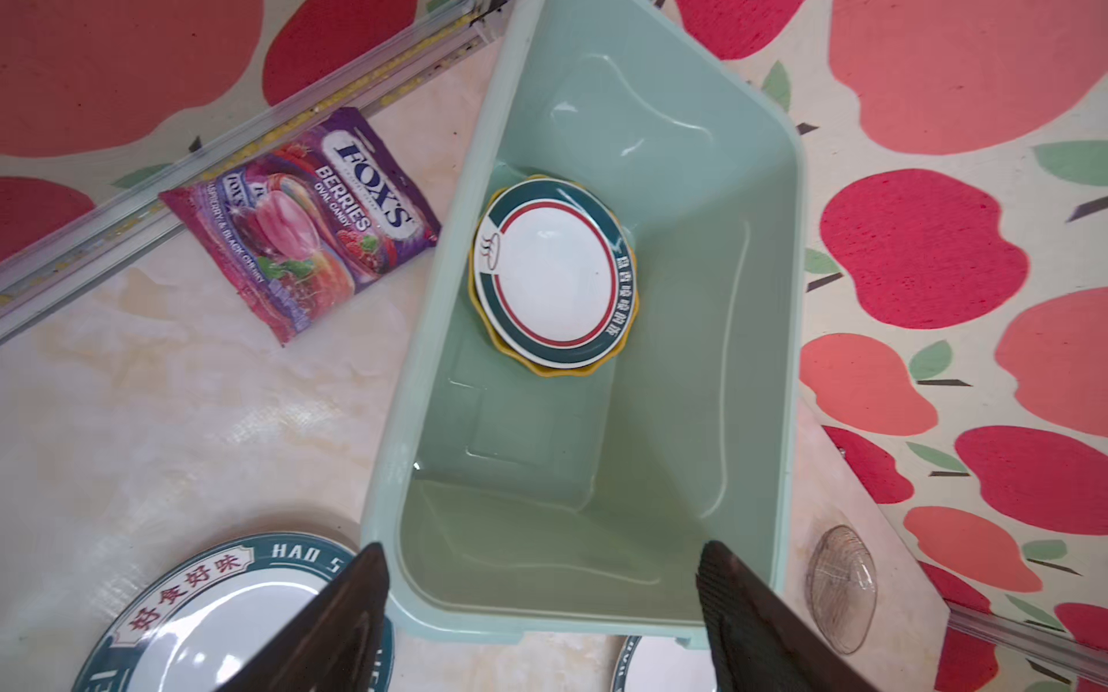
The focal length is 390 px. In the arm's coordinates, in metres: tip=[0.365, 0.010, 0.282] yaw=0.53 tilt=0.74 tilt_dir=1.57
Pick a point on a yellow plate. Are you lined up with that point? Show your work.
Yellow plate: at (557, 372)
Where the gripper would land if lowered vertically: (409, 450)
Error right in the picture ≈ 0.129 m
Error up in the picture ≈ 0.066 m
Picture right, in the arm's axes = (cos(yaw), sin(yaw)) = (cos(0.53), sin(0.53)) = (0.863, 0.506)
Picture up, in the arm's axes = (-sin(yaw), cos(yaw)) = (-0.506, 0.863)
Move = error right × picture right + error up × picture up = 0.129 × (0.863, 0.506) + 0.066 × (-0.506, 0.863) = (0.078, 0.122) m
Goal = tip + move = (0.365, 0.010) + (0.078, 0.122) = (0.443, 0.132) m
Distance to move = √(0.078² + 0.122²) = 0.145 m
Lined up (within 0.02 m)? 0.145 ≥ 0.02, so no
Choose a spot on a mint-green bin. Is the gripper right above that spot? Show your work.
Mint-green bin: at (690, 270)
Where the gripper would land if lowered vertically: (409, 450)
Error right in the picture ≈ 0.245 m
Error up in the picture ≈ 0.160 m
Picture right, in the arm's axes = (cos(yaw), sin(yaw)) = (cos(0.53), sin(0.53)) = (0.863, 0.506)
Picture up, in the arm's axes = (-sin(yaw), cos(yaw)) = (-0.506, 0.863)
Move = error right × picture right + error up × picture up = 0.245 × (0.863, 0.506) + 0.160 × (-0.506, 0.863) = (0.130, 0.262) m
Goal = tip + move = (0.365, 0.010) + (0.130, 0.262) = (0.495, 0.272) m
Distance to move = √(0.130² + 0.262²) = 0.292 m
Lined up (within 0.02 m)? 0.292 ≥ 0.02, so no
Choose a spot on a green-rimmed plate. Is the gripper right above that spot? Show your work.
Green-rimmed plate: at (549, 275)
Where the gripper would land if lowered vertically: (409, 450)
Error right in the picture ≈ 0.128 m
Error up in the picture ≈ 0.161 m
Picture right, in the arm's axes = (cos(yaw), sin(yaw)) = (cos(0.53), sin(0.53)) = (0.863, 0.506)
Picture up, in the arm's axes = (-sin(yaw), cos(yaw)) = (-0.506, 0.863)
Move = error right × picture right + error up × picture up = 0.128 × (0.863, 0.506) + 0.161 × (-0.506, 0.863) = (0.029, 0.204) m
Goal = tip + move = (0.365, 0.010) + (0.029, 0.204) = (0.394, 0.214) m
Distance to move = √(0.029² + 0.204²) = 0.206 m
Lined up (within 0.02 m)? 0.206 ≥ 0.02, so no
